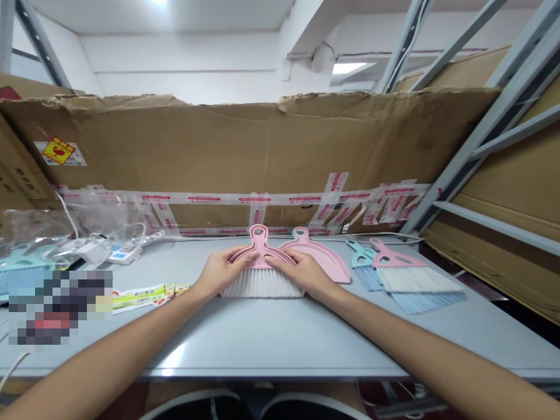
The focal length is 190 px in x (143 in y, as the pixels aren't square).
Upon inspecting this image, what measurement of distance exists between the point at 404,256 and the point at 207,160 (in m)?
0.580

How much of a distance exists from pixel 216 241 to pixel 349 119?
21.46 inches

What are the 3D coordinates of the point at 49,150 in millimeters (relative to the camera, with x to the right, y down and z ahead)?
(-532, -186, 324)

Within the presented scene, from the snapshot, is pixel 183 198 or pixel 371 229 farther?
pixel 371 229

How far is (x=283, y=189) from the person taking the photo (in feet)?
1.623

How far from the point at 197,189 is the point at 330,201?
1.165 ft

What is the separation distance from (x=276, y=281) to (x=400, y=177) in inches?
18.16

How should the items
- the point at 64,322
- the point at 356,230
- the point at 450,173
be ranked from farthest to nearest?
1. the point at 356,230
2. the point at 450,173
3. the point at 64,322

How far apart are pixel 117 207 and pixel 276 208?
452 millimetres

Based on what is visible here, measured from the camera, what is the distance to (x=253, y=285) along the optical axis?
0.385 meters

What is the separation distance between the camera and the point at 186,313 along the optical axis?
28.5 centimetres

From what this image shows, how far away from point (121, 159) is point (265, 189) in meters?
0.357

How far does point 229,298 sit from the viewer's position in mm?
369

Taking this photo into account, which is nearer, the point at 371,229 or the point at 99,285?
the point at 99,285

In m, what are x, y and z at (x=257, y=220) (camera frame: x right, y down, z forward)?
(-0.069, 0.041, 0.550)

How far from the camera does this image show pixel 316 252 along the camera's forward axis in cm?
52.3

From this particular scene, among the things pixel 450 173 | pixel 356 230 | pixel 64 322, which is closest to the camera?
pixel 64 322

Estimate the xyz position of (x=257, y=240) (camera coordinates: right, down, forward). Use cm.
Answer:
(-5.0, 8.8, 40.5)

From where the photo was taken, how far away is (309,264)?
0.388 m

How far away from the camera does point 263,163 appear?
1.424 feet

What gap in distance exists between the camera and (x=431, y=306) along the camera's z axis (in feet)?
1.444

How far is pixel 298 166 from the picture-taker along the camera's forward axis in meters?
0.461

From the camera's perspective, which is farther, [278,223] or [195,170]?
[278,223]
